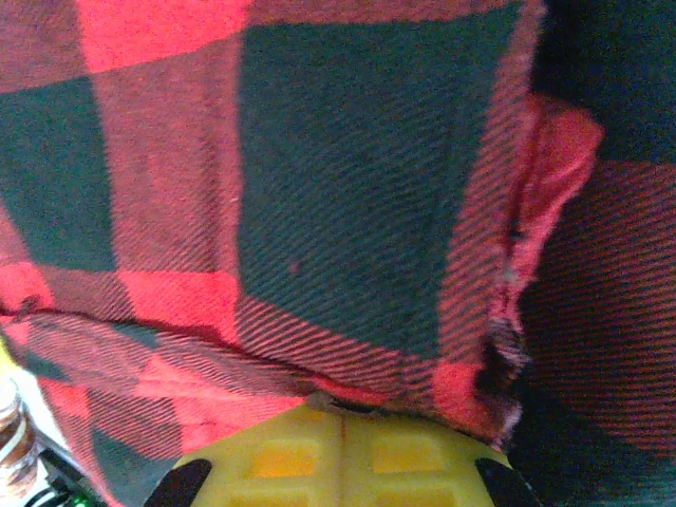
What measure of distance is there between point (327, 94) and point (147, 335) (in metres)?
0.067

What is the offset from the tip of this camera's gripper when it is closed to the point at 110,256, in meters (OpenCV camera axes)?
(-0.053, -0.036, 0.001)

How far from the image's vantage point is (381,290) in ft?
0.214

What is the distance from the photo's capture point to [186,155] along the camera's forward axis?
80 millimetres

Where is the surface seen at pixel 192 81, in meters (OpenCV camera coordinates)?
(-0.027, -0.033, 0.077)

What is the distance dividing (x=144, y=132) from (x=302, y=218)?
4.2 cm

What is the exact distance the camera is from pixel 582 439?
0.238 feet

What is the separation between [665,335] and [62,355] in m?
0.139

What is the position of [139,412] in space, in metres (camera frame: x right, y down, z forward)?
(-0.055, 0.043, 0.114)

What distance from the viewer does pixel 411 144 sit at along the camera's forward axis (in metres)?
0.061

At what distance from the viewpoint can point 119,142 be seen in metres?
0.088

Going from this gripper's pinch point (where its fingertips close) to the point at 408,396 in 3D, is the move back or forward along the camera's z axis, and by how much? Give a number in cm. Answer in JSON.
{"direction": "back", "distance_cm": 2.8}

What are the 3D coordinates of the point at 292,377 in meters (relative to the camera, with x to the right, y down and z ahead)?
(-0.009, 0.022, 0.077)

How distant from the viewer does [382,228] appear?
6.4 cm

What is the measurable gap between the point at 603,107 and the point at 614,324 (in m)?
0.034

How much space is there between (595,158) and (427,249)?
0.096 ft

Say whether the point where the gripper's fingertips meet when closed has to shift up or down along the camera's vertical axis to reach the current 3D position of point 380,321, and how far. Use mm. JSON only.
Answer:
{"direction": "up", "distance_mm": 25}

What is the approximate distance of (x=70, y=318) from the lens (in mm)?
109

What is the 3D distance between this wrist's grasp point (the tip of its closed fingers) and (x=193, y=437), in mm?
44

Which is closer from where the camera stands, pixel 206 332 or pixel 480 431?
pixel 480 431

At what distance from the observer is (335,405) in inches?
3.12

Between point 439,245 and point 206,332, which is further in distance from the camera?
point 206,332

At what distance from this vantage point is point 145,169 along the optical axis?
86mm

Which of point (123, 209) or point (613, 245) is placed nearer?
point (613, 245)
